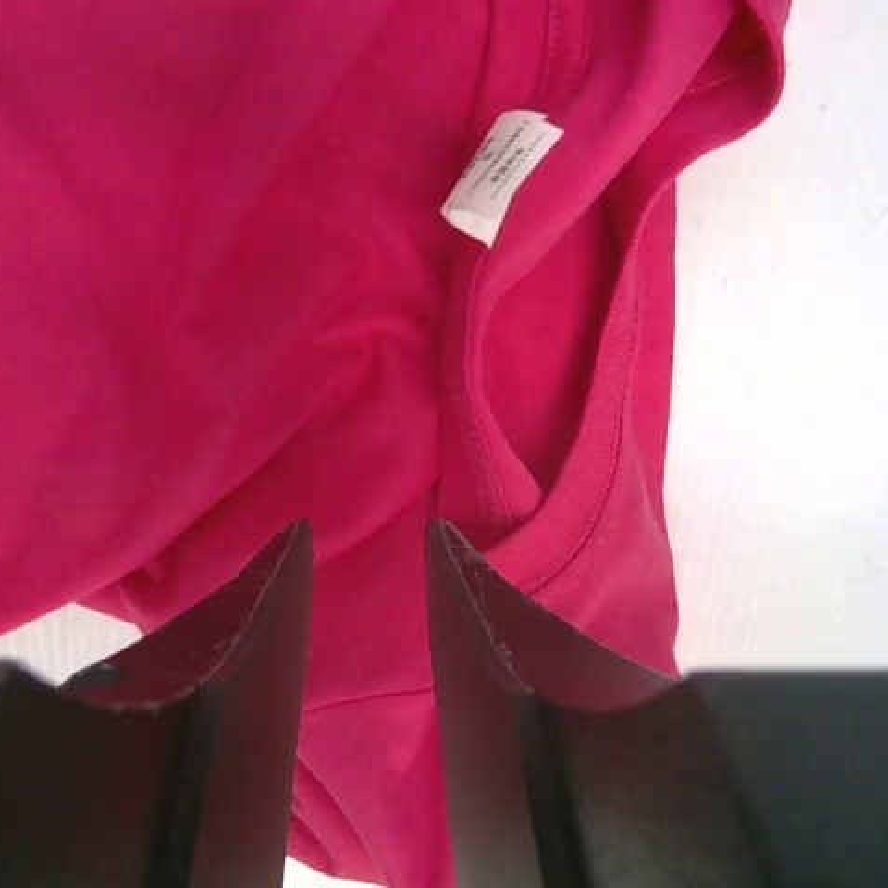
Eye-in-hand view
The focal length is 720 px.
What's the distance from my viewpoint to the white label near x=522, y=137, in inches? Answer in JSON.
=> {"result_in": 6.2}
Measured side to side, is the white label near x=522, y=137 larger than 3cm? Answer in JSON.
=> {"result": false}
